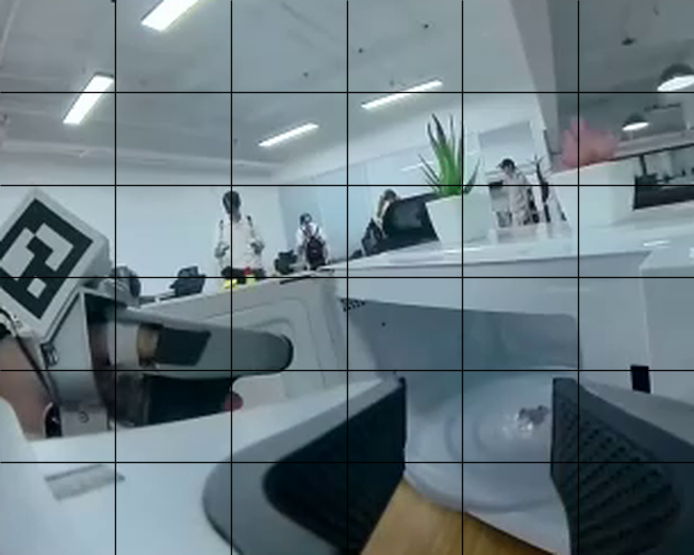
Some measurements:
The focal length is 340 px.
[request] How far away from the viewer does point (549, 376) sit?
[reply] 0.41m
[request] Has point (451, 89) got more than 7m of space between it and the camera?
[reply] no
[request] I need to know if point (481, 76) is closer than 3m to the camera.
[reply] no
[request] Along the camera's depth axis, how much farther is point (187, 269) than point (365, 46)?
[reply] 1.20m
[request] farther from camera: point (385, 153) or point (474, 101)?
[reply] point (385, 153)
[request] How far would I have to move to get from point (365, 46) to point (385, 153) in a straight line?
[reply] 1.78m
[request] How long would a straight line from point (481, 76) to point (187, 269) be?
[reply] 4.92m
